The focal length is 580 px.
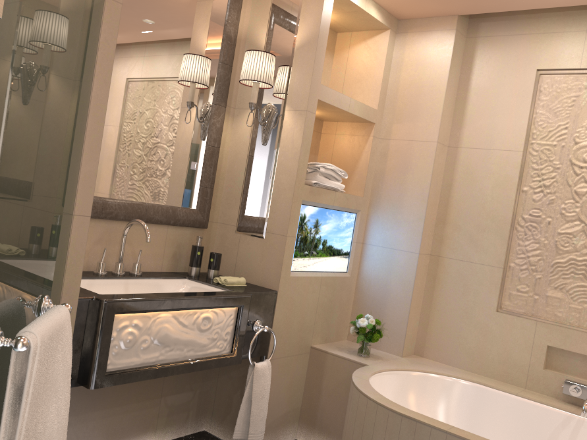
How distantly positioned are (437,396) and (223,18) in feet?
7.49

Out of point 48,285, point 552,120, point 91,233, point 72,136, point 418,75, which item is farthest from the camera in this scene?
point 418,75

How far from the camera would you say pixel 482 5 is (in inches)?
123

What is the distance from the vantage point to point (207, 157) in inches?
121

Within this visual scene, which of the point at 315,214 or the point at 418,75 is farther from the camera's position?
the point at 418,75

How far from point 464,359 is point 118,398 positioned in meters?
1.87

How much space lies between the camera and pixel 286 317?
3.05m

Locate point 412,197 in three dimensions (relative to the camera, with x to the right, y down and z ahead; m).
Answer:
(0.69, -0.13, 3.39)

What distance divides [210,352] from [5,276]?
3.00 ft

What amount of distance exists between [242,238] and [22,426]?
200cm

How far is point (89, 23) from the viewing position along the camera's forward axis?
2.45 metres

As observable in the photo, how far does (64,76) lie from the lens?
2372 millimetres

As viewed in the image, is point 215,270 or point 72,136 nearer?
point 72,136

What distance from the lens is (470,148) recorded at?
3.37 meters

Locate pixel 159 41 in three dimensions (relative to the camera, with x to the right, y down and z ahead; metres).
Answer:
(-0.63, -0.85, 2.74)

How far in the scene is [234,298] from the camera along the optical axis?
103 inches

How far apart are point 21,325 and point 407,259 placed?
212cm

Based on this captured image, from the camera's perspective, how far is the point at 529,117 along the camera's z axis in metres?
3.20

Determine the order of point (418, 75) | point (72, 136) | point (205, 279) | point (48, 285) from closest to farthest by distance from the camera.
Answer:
point (48, 285), point (72, 136), point (205, 279), point (418, 75)

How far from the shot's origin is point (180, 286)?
2.91m

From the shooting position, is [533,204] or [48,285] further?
[533,204]

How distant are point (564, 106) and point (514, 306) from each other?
109 cm

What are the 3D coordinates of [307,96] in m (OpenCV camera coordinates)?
(0.07, -0.62, 2.95)
